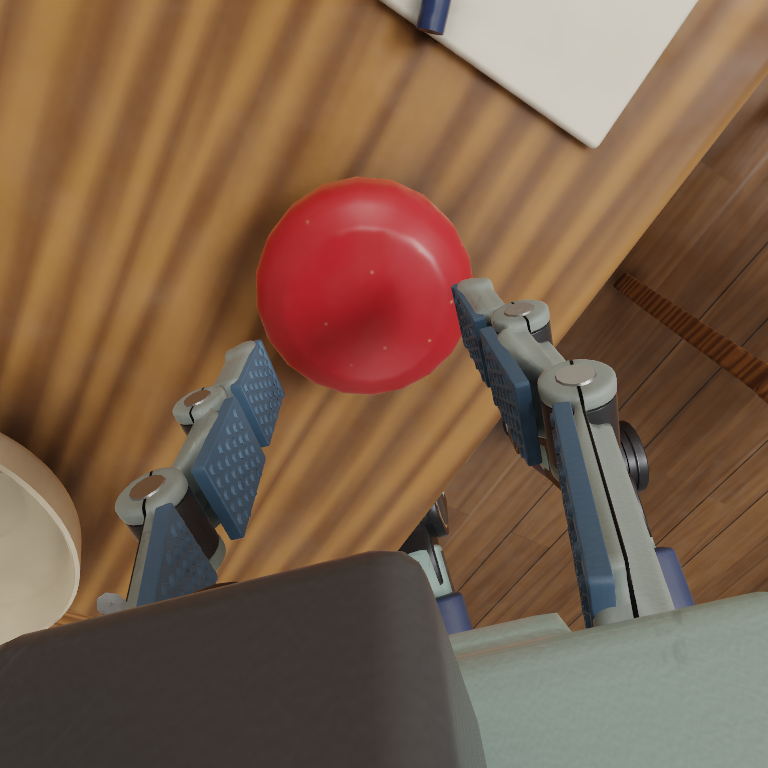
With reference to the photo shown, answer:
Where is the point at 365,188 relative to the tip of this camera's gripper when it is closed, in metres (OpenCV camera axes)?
(-0.001, -0.073, 0.039)

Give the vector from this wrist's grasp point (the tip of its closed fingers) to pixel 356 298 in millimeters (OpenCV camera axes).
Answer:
(-5, -30, 45)

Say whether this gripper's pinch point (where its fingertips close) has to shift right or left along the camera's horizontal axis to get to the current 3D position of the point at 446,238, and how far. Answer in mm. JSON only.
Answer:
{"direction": "right", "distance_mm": 32}

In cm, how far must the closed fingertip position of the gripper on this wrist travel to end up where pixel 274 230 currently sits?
8.7

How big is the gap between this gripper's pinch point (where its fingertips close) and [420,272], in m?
0.06

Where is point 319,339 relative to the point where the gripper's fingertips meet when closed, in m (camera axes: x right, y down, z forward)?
(-0.022, -0.014, 0.055)

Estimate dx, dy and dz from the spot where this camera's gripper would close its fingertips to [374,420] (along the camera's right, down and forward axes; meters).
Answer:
(0.000, 0.028, 0.150)

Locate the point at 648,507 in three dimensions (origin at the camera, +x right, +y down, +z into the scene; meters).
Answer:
(0.685, 0.320, 1.352)

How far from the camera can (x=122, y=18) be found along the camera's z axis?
8.62 inches

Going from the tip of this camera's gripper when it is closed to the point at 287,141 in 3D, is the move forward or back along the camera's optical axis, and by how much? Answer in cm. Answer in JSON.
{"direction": "forward", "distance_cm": 7.3}

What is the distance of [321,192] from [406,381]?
0.09m

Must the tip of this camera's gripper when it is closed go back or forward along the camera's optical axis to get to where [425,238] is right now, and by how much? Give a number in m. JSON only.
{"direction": "forward", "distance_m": 0.041}

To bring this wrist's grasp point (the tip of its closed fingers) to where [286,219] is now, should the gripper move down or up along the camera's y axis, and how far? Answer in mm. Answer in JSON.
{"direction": "up", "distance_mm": 62}

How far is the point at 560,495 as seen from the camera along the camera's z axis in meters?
1.32

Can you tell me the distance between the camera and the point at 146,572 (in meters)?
0.10

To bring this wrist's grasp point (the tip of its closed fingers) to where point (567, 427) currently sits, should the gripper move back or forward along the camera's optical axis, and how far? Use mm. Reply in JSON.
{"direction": "back", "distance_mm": 73}

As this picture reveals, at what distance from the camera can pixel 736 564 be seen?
147.6 cm

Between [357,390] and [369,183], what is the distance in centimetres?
9.2

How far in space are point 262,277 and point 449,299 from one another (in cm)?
8.0

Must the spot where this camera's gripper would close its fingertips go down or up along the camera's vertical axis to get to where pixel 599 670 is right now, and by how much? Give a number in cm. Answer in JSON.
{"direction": "down", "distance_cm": 3.0}
